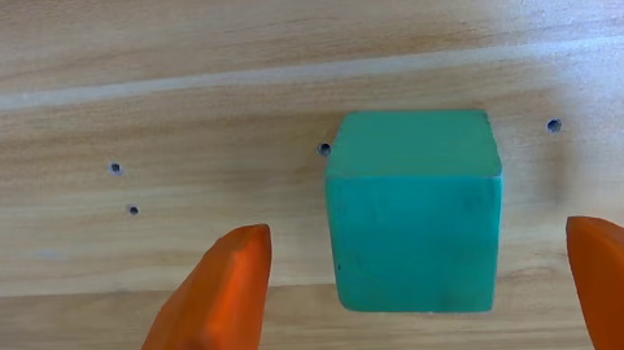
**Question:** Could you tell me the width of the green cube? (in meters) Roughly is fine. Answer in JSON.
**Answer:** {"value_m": 0.04}

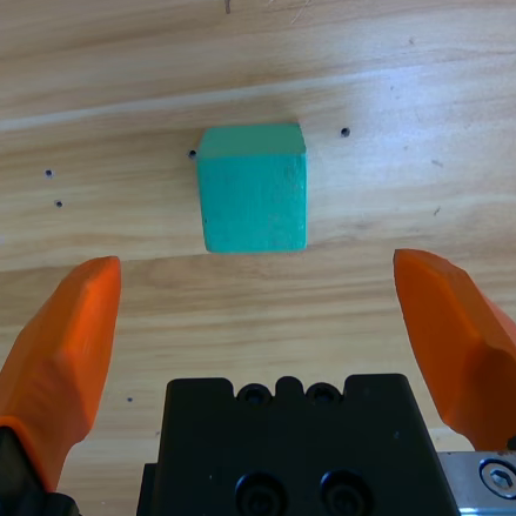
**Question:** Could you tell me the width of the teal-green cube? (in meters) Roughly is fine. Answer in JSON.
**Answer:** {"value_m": 0.04}

